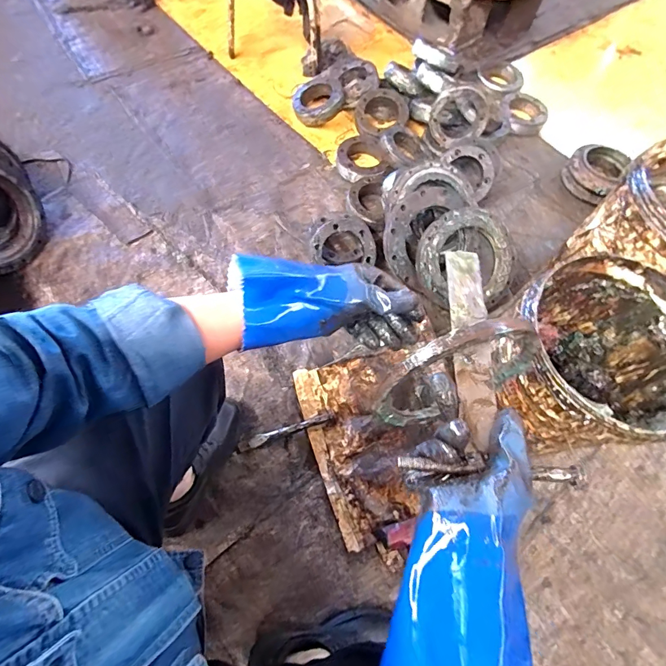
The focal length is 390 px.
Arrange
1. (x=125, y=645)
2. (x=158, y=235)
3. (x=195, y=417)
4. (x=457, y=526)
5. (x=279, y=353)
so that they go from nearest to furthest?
(x=125, y=645)
(x=457, y=526)
(x=195, y=417)
(x=279, y=353)
(x=158, y=235)

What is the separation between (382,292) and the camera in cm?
43.3

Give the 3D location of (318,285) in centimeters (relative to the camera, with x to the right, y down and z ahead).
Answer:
(-1.6, -4.9, 40.8)

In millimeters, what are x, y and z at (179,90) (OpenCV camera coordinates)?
(-492, -779, 1260)

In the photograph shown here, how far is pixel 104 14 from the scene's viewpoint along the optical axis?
4.893 ft

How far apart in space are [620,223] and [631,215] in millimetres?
37

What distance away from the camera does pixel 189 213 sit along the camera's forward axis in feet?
3.420

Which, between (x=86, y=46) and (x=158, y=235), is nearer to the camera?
(x=158, y=235)

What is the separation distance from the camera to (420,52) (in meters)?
1.186

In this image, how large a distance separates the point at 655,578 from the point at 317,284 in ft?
2.786

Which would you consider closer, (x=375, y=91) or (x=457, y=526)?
(x=457, y=526)

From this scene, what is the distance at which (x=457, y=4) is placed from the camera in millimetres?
1183

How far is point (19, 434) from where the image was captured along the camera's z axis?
0.873 ft

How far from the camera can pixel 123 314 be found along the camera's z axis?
34.6 cm

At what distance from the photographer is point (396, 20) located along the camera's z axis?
4.421 ft

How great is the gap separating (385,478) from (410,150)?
0.903 metres

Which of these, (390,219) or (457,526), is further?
(390,219)

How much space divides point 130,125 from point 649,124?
165.0 cm

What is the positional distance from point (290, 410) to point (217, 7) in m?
1.554

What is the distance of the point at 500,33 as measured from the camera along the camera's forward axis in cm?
133.4

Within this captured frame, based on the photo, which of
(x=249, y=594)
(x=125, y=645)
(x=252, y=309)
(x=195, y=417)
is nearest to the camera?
(x=125, y=645)

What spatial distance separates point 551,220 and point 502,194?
0.159 metres

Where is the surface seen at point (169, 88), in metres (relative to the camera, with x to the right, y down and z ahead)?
(-0.529, -0.789, 1.266)
